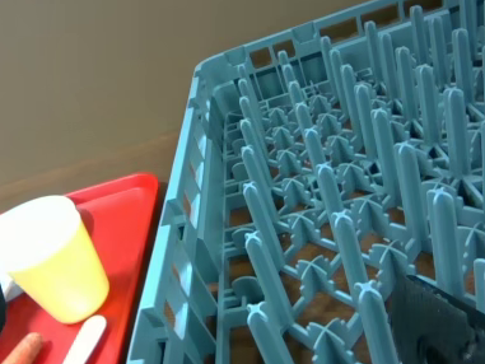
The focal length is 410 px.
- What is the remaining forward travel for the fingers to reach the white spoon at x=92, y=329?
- 17.8 centimeters.
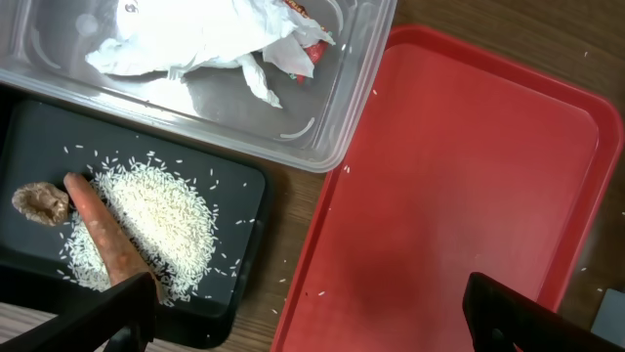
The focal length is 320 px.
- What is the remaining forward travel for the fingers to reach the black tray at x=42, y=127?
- 21.9 centimeters.
